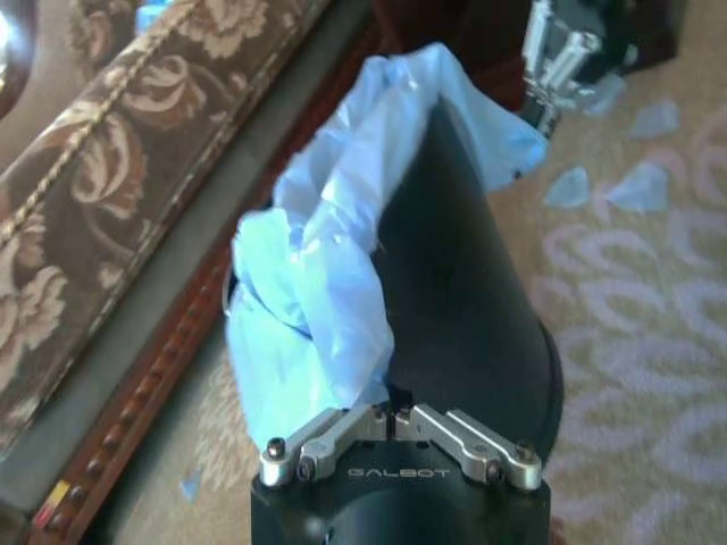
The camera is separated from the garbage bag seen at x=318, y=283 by 7.0 in.
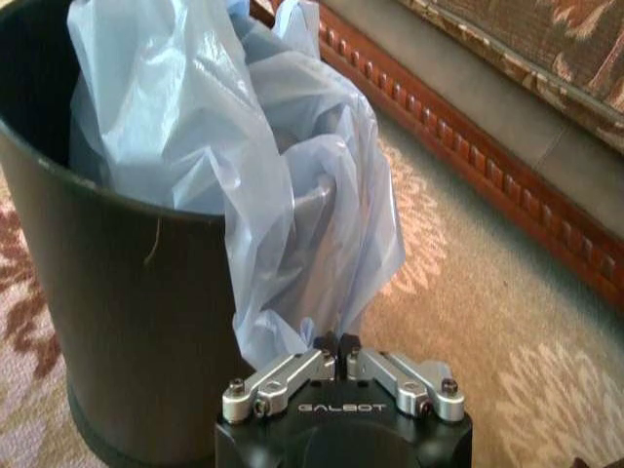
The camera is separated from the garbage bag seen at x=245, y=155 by 6.4 in.
